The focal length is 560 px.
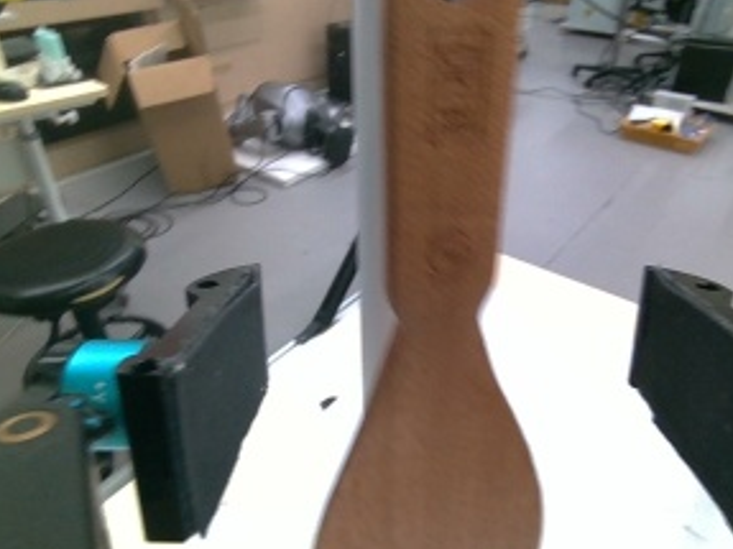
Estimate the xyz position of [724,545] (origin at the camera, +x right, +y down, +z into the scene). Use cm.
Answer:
(27.6, 20.9, 40.9)

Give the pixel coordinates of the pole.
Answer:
(371, 223)

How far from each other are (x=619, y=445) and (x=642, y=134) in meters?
2.64

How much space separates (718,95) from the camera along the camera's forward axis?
3.01 meters

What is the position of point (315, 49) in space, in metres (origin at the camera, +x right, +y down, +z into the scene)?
(-0.285, -1.280, 3.173)

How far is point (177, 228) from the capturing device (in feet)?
6.83

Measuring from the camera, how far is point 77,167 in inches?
97.87

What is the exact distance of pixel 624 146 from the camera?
8.817 feet

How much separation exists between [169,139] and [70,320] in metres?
0.93

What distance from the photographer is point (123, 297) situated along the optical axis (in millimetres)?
1711

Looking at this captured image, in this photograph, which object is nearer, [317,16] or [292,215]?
[292,215]

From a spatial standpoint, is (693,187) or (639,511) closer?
(639,511)

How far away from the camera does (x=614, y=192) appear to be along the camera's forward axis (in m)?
2.27

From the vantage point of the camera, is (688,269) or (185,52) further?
(185,52)

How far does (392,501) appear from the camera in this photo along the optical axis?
0.14m

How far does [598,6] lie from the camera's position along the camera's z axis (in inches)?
155.72

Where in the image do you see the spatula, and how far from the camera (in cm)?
(443, 455), 13.2 cm

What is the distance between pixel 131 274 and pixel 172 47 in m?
1.57

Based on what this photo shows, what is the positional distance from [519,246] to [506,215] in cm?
21.7
